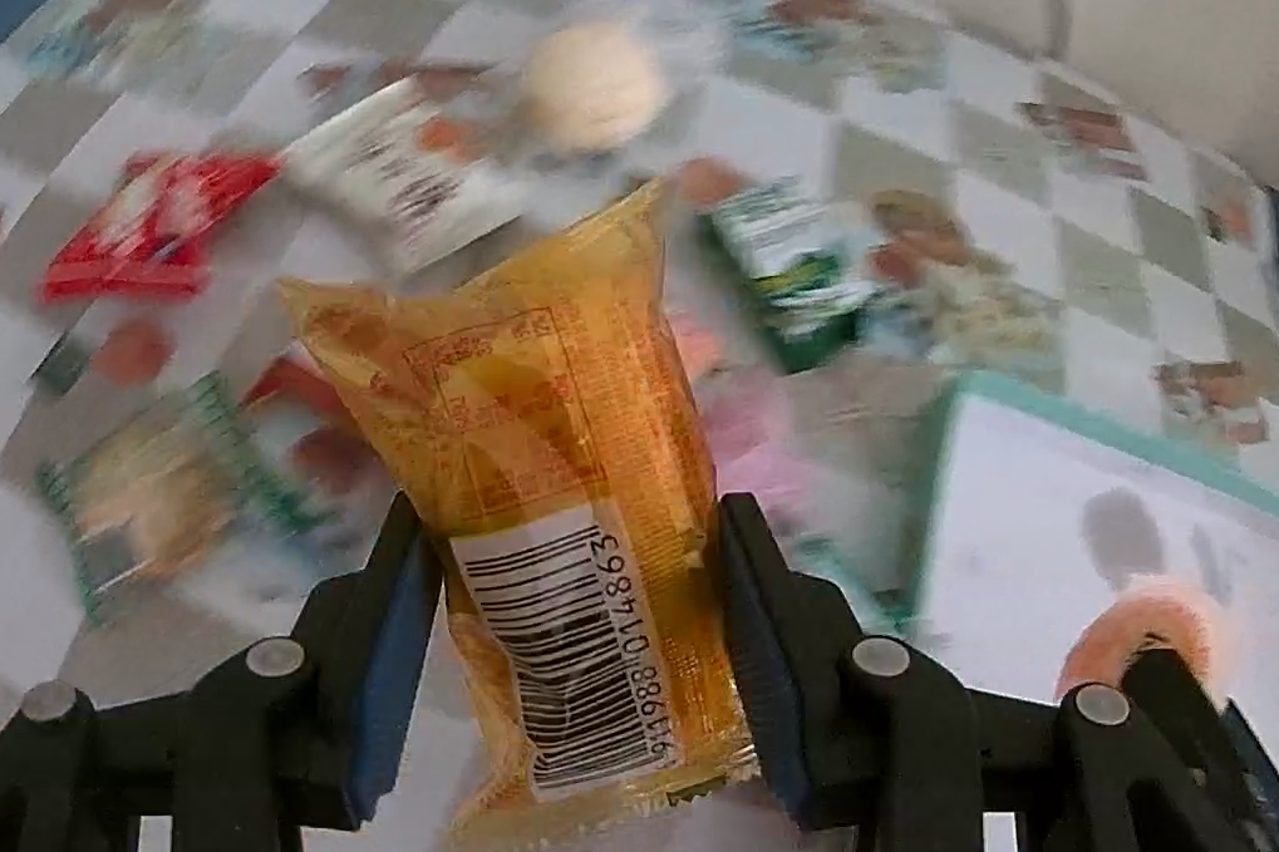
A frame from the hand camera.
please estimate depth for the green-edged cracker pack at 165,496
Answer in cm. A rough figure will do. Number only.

21

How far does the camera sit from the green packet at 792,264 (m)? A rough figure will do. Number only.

0.28

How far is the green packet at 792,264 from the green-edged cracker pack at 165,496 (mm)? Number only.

232

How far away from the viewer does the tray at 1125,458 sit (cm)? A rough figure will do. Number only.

26

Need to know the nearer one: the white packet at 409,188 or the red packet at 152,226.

red packet

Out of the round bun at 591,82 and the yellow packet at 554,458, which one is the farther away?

round bun

